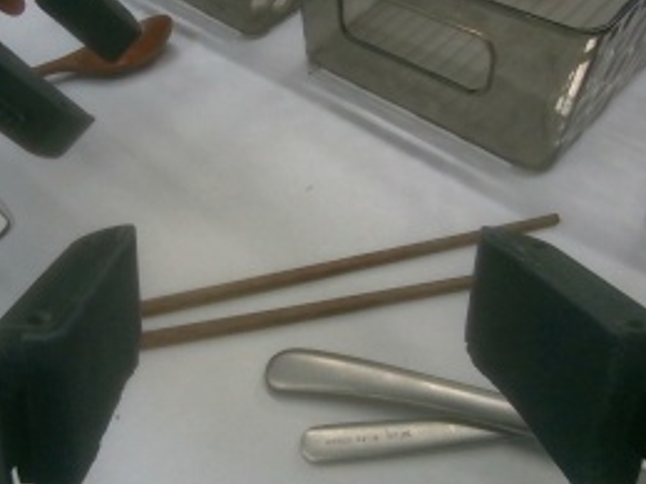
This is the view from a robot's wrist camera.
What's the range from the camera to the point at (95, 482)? 19.3 cm.
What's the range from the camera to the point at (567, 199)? 25.2 cm.
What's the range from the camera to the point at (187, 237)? 25.3 cm.
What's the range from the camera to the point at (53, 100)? 16.2 cm.
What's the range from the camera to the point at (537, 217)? 24.7 cm.
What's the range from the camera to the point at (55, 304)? 6.8 cm.
